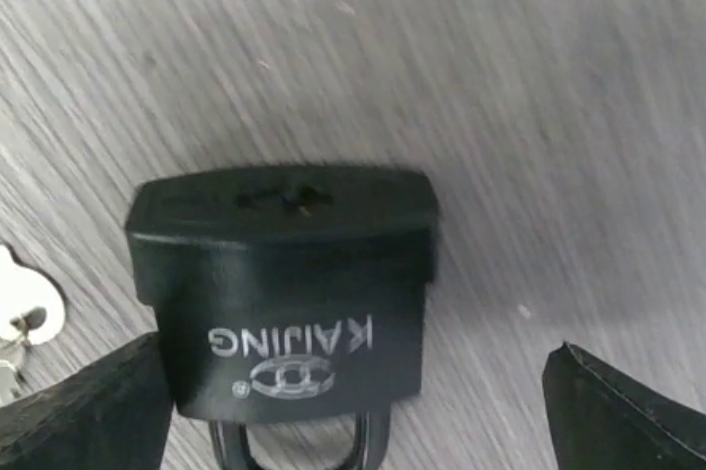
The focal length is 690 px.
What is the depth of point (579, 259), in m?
0.153
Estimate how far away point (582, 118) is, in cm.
13.7
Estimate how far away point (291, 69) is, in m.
0.132
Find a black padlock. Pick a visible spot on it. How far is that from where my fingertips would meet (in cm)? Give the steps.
Where the fingertips would meet: pixel (358, 351), depth ≈ 14.9 cm
Black padlock: pixel (282, 251), depth ≈ 12.2 cm
Forward = object depth - fingertip depth = 12.2 - 14.9 = -2.7 cm
Right of the fingertips ≈ -1.3 cm
Down from the fingertips ≈ -2.1 cm
Total distance = √(forward² + right² + down²) = √((-2.7)² + (-1.3)² + (-2.1)²) = 3.7 cm
